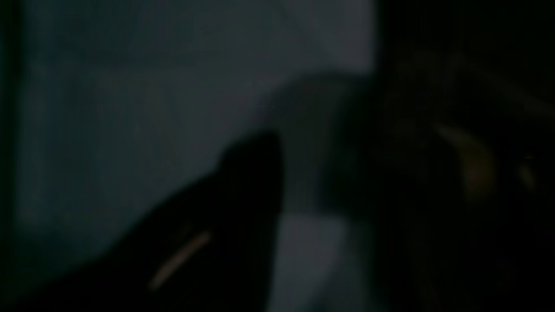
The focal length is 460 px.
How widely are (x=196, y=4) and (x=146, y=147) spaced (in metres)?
0.05

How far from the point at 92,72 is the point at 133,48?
0.57 inches

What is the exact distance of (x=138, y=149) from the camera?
0.16 metres

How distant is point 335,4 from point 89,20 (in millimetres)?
79

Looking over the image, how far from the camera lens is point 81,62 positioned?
0.16 metres

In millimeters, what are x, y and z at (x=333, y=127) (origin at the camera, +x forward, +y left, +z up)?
(160, -20, 10)

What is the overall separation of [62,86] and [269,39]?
0.214ft

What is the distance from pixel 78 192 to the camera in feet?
0.51

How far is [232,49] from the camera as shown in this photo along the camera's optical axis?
16.3 cm

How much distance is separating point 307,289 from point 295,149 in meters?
0.05

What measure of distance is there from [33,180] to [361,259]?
0.340ft

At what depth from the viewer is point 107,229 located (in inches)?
6.03

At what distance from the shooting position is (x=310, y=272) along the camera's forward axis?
153 millimetres

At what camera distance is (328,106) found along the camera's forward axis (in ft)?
0.53

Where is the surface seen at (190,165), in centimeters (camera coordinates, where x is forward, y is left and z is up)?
(15.7, 2.7, -0.4)

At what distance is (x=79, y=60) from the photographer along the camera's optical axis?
0.524 feet

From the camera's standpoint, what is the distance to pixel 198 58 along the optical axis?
0.532 ft

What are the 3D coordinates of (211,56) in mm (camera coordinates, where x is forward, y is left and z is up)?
(162, 20, 32)
